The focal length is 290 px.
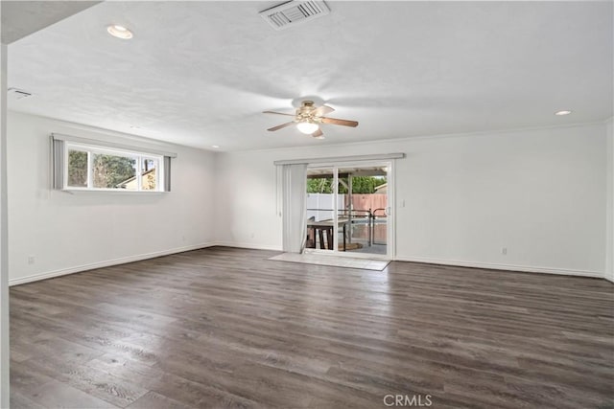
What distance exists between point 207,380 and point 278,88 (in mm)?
2742

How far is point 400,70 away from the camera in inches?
106

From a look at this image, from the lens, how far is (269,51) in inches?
93.0

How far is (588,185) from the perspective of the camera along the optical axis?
14.9 ft

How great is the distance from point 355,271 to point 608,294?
10.8ft

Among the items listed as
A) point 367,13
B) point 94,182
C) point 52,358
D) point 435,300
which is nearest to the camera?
point 367,13

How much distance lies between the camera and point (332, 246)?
21.6ft

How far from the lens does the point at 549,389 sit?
73.9 inches

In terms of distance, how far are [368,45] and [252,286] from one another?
3279mm

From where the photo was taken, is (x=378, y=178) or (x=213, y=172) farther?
(x=213, y=172)

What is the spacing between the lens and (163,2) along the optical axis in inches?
69.9

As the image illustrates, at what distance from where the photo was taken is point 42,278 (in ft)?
14.3

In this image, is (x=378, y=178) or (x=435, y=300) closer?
(x=435, y=300)

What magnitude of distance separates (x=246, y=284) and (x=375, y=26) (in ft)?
11.6

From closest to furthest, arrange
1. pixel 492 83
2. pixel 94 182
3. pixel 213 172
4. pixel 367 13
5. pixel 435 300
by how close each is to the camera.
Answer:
pixel 367 13
pixel 492 83
pixel 435 300
pixel 94 182
pixel 213 172

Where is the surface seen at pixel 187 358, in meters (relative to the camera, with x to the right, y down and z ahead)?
(-0.92, 1.20, 2.24)

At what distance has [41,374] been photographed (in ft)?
6.64

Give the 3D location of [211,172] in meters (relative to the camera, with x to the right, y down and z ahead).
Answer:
(-2.50, -0.83, 7.57)

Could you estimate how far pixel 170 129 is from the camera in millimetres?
5027

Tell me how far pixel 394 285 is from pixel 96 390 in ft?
11.3

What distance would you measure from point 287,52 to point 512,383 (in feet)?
9.62

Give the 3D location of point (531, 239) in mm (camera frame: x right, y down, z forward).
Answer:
(3771, 598, 4867)

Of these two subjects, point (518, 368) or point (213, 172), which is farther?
point (213, 172)
